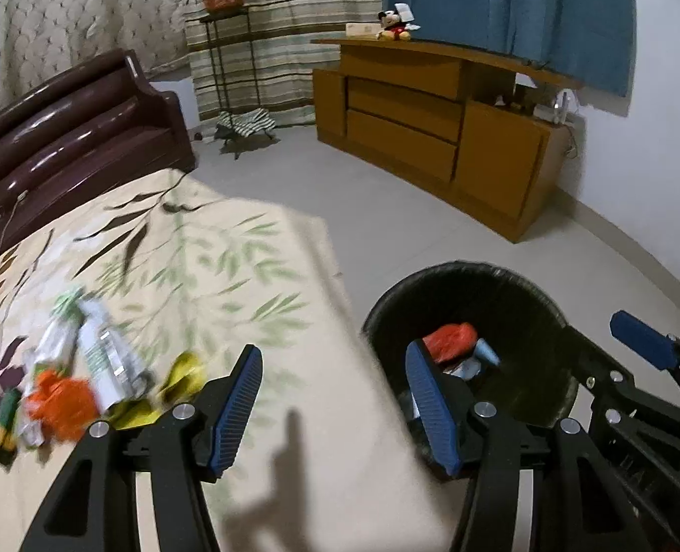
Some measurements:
Query: What's the camera depth reading for the thin metal stand at (229, 82)? (Unit: inches) Number only.
Result: 66
Query: Tell me the distance from the viewpoint to the wooden cabinet at (439, 138). (Unit: inches) Number only.
Result: 45
Query: closest to cam between the small plush toy at (394, 25) and the bed at (229, 258)?
Result: bed
Query: Which has the larger distance to the camera, the spot at (231, 237) or the spot at (191, 376)?
Result: spot at (231, 237)
Query: For the spot at (279, 182) and the spot at (437, 319), which is farther from the camera?
Result: spot at (279, 182)
Query: Can you tell me which is farther away, the spot at (96, 373) or the spot at (361, 94)?
Result: spot at (361, 94)
Query: distance from camera to the spot at (104, 101)? (Unit: inches) Number only.
Result: 53
Query: distance the small plush toy at (394, 25) and the spot at (104, 101)
(Unit: inches) Number only.
Result: 73
